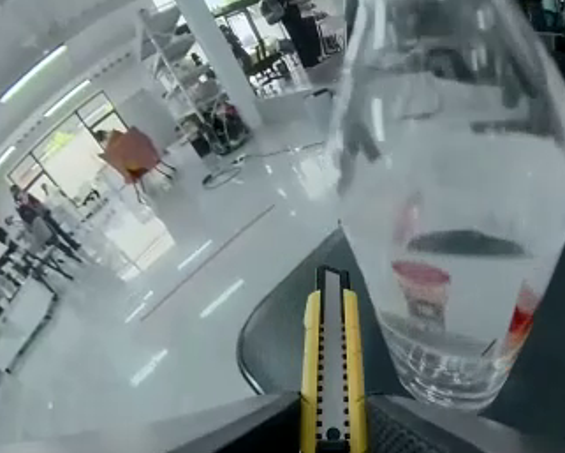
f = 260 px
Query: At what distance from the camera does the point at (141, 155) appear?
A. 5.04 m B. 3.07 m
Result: B. 3.07 m
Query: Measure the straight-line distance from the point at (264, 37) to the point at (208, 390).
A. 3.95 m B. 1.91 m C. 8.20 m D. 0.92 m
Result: A. 3.95 m
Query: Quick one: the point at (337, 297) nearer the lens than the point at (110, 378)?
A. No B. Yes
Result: B. Yes
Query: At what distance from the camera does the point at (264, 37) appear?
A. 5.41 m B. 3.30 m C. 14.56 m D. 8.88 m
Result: B. 3.30 m
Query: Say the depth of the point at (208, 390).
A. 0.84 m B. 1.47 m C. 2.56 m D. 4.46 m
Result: A. 0.84 m
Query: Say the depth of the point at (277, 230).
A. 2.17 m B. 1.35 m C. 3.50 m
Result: B. 1.35 m
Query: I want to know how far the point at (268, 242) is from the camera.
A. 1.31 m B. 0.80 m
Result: A. 1.31 m
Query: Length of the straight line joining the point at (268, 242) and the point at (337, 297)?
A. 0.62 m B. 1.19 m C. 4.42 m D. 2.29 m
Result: B. 1.19 m
